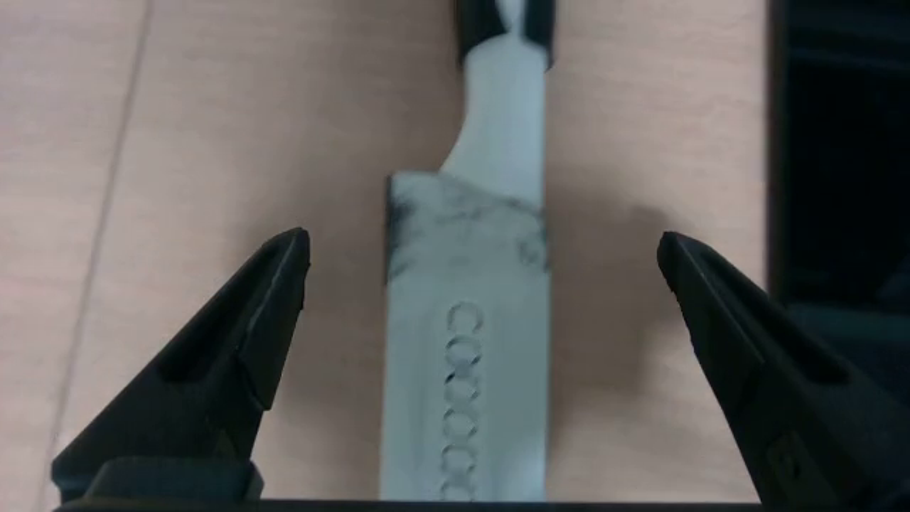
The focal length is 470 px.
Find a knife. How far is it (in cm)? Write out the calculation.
Location: (469, 285)
Edges: (387, 248), (546, 252)
Size in pixels = sqrt((546 - 387)^2 + (252 - 248)^2) = 159 px
Actual size ≈ 4.4 cm
Depth = focal length * actual size / size in pixels = 470 * 4.4 / 159 = 13.0 cm
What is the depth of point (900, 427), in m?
0.069
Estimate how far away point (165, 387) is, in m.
0.072
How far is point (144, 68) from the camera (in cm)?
14.3
